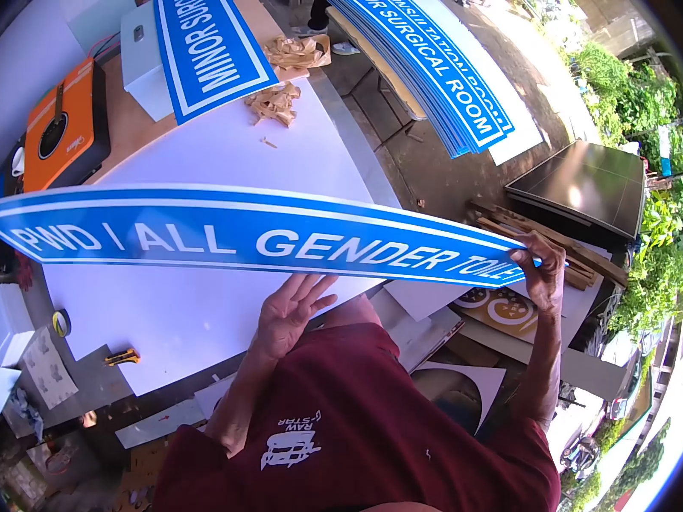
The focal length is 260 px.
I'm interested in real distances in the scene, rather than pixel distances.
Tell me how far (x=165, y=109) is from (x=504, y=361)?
4.696ft

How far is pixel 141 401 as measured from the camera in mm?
1103

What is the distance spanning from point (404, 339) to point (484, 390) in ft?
1.66

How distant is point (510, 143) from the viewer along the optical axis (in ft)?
2.54

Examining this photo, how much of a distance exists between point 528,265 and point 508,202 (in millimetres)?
1750

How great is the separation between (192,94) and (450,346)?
1337 mm

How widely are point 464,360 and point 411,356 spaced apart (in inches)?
10.56

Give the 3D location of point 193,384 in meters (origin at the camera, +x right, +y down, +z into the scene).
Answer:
(-0.835, 0.730, 1.184)

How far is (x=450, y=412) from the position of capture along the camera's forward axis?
0.80 meters

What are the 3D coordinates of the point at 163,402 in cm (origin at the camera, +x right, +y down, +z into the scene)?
(-108.4, 89.7, 114.6)

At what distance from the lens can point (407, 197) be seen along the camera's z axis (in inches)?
59.34

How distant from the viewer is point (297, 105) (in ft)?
1.94

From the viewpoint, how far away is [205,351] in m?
0.56

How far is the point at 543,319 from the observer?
30.1 cm

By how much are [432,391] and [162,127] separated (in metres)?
1.38

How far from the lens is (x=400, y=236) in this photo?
0.27 m

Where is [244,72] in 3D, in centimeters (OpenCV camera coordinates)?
(-17.4, -34.4, 37.6)

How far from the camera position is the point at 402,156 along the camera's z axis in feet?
4.87
